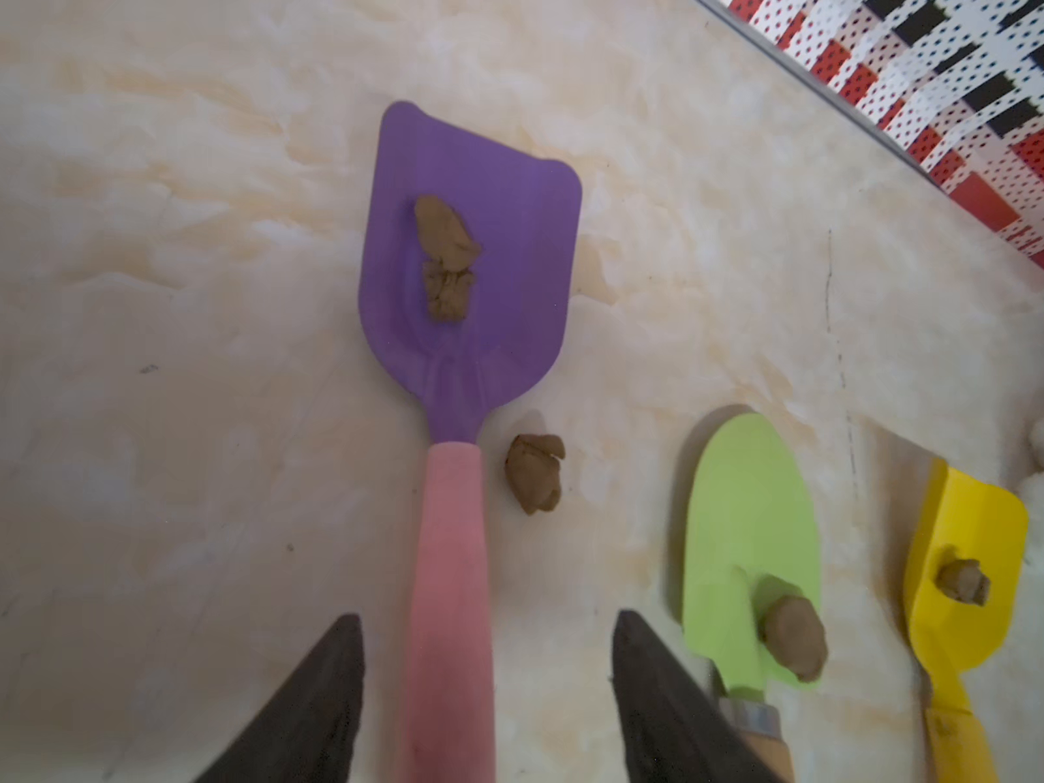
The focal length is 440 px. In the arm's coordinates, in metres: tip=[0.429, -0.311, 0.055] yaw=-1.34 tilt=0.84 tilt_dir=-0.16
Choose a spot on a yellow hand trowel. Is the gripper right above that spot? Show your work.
Yellow hand trowel: at (973, 523)
Where the gripper would land: (456, 618)
Offset right in the image ~ 0.269 m
Offset up in the image ~ 0.022 m
Image right, in the arm's axes = (cos(yaw), sin(yaw)) = (cos(-1.34), sin(-1.34)) = (0.229, -0.973)
Image up, in the arm's axes = (-sin(yaw), cos(yaw)) = (0.973, 0.229)
Move = offset right * image right + offset up * image up = 0.269 * (0.229, -0.973) + 0.022 * (0.973, 0.229) = (0.083, -0.257) m
New position = tip + move = (0.429, -0.311) + (0.083, -0.257) = (0.512, -0.568) m
Distance to move = sqrt(0.083**2 + (-0.257)**2) = 0.270 m
Lined up (within 0.02 m)? 0.270 >= 0.02, so no
